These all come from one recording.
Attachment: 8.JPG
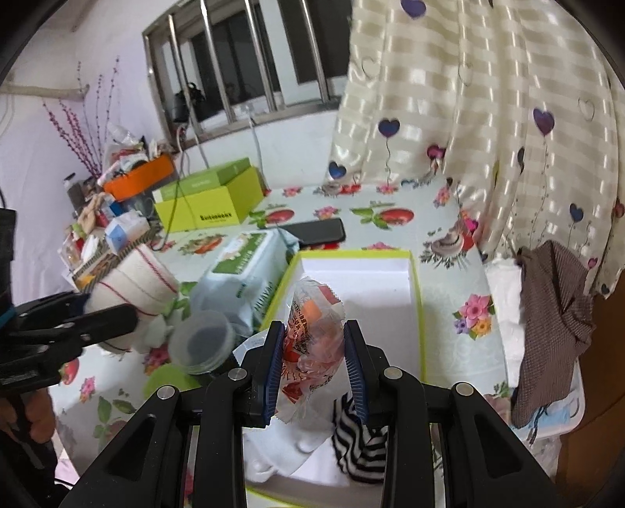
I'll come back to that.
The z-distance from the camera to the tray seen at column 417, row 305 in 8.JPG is 223 mm.
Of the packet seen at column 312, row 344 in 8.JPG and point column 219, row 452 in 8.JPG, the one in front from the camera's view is point column 219, row 452 in 8.JPG.
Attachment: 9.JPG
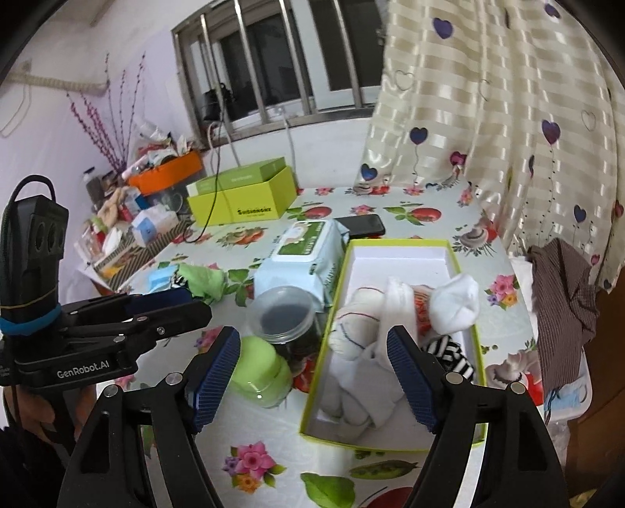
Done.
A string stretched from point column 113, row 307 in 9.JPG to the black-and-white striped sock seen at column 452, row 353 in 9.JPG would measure 302 mm.
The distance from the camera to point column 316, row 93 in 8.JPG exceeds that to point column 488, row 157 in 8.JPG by 128 mm.
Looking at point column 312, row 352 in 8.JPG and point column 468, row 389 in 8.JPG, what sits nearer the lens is point column 468, row 389 in 8.JPG.
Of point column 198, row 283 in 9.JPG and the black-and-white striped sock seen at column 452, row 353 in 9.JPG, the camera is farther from point column 198, row 283 in 9.JPG.
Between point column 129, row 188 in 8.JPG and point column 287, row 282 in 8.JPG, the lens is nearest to point column 287, row 282 in 8.JPG.
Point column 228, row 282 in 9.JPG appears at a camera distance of 394 mm.
